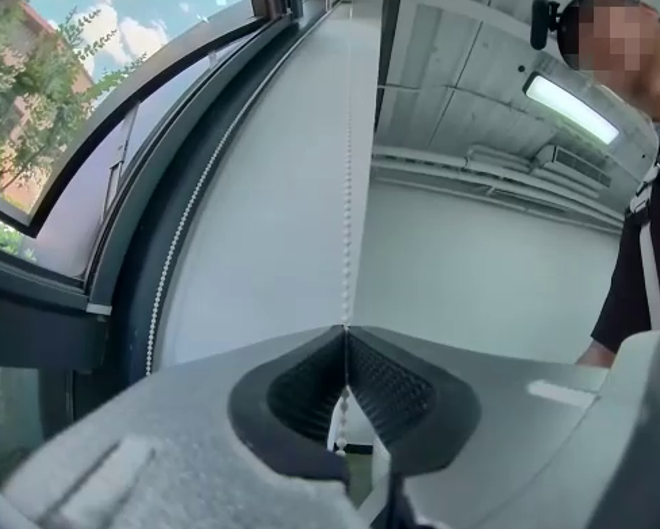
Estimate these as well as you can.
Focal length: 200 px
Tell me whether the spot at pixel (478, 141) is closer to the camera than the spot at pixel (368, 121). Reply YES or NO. NO.
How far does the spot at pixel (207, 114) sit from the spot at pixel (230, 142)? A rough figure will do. roughly 6 centimeters
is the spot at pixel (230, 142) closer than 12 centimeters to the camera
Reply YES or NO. NO.
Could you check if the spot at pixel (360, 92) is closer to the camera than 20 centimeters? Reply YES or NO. NO.
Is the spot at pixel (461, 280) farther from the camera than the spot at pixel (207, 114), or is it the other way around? That would be the spot at pixel (461, 280).
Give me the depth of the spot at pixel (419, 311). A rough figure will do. 162 centimeters or so.
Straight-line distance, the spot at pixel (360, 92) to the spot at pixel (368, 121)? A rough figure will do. ~9 centimeters
